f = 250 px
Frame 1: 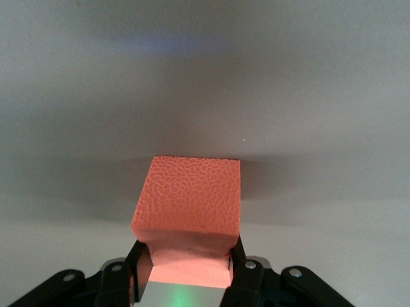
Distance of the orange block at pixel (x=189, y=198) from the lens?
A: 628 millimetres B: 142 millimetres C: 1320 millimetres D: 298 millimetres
B

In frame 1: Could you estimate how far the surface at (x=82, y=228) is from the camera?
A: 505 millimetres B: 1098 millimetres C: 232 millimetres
C

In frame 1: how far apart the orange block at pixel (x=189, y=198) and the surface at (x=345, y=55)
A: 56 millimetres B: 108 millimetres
B

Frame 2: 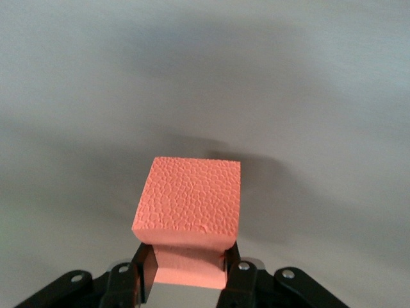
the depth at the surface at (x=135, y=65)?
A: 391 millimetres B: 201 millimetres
B

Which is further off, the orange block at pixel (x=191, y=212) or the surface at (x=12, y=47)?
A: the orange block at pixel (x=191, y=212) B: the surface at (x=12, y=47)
B

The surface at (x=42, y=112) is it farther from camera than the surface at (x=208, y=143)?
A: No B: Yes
B

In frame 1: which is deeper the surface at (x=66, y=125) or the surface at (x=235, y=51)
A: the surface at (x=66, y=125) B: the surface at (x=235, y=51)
A

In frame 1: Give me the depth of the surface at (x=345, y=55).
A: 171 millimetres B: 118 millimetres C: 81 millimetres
B

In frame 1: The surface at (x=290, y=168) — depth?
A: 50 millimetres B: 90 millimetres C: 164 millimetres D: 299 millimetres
C

